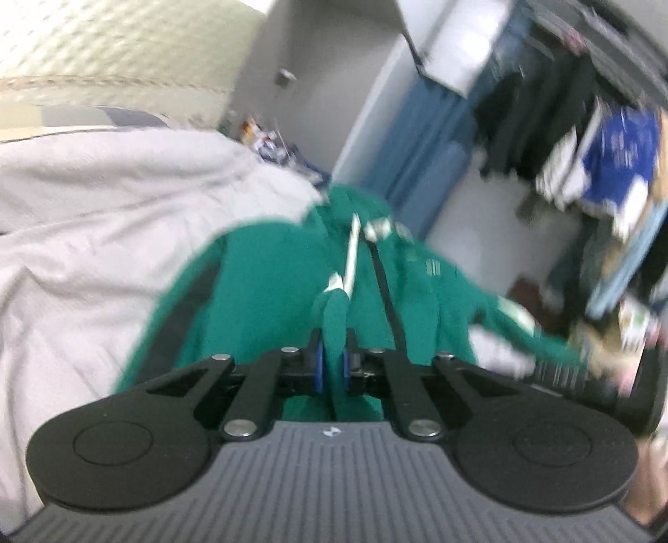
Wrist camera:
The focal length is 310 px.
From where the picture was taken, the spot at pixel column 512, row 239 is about 208.5 centimetres away.
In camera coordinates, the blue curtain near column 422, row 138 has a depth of 203.0 centimetres.
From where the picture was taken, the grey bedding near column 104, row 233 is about 34.6 centimetres away.
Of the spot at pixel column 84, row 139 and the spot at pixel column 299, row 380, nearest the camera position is the spot at pixel column 299, row 380.
